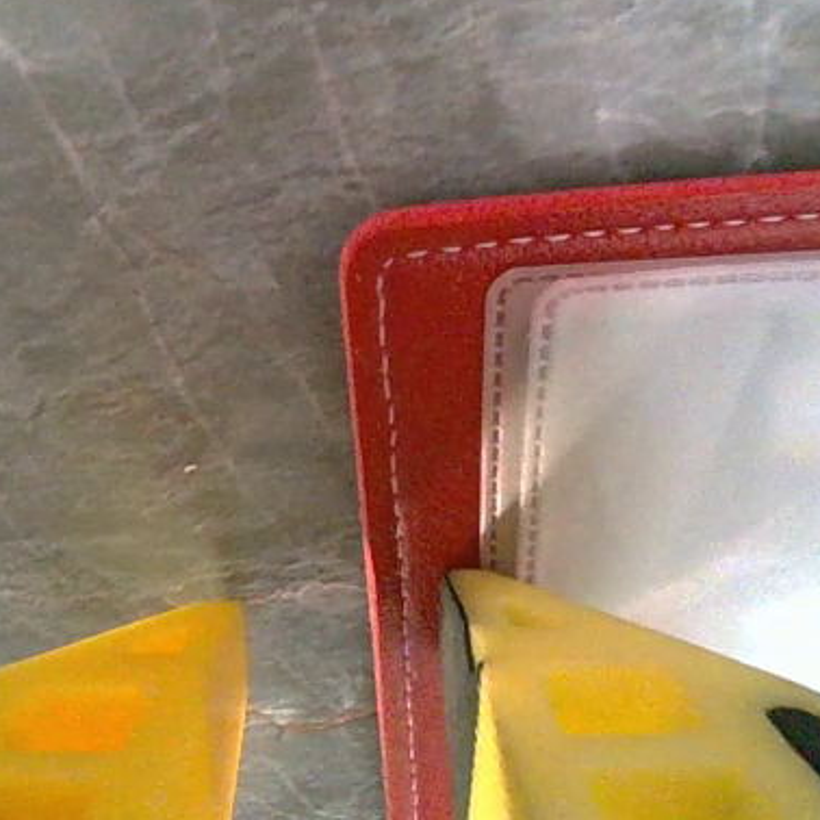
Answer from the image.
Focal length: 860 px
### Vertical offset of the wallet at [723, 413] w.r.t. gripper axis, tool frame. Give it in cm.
2.7 cm up

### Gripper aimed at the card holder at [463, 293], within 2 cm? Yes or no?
no

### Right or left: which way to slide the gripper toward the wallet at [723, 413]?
right

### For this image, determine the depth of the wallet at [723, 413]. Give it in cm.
8.2 cm

